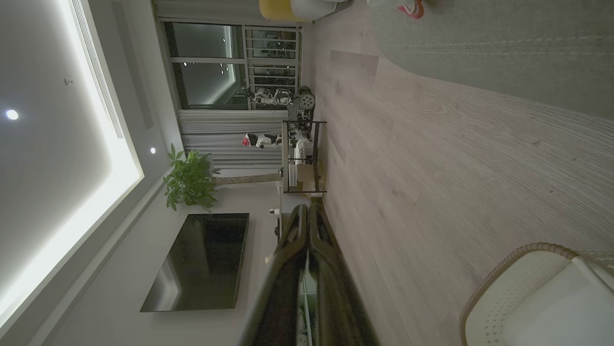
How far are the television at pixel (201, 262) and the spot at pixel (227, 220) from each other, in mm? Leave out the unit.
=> 584
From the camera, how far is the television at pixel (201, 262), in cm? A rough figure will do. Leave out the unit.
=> 227
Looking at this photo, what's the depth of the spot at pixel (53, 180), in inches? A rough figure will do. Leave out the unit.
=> 93
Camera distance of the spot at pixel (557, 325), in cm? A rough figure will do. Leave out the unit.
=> 36
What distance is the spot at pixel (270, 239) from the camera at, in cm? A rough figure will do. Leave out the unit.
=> 260
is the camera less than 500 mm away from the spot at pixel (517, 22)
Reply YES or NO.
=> YES
